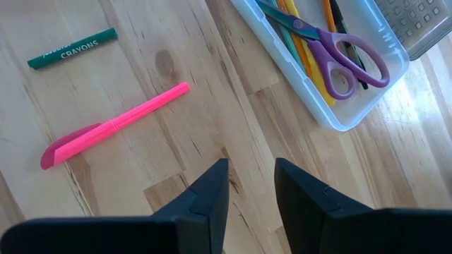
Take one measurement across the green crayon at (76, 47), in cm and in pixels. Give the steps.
Real size ≈ 7.5 cm
Endpoints: (29, 66), (116, 32)
Size in the image = √((116 - 29)² + (66 - 32)²) = 93 px
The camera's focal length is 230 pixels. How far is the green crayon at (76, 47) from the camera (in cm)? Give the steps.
Depth = focal length · real size / size in the image = 230 · 7.5 / 93 = 18.5 cm
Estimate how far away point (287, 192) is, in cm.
8.3
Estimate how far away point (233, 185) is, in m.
0.232
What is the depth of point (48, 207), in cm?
18.6
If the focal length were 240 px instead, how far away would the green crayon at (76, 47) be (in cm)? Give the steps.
Depth = focal length · real size / size in the image = 240 · 7.5 / 93 = 19.4 cm
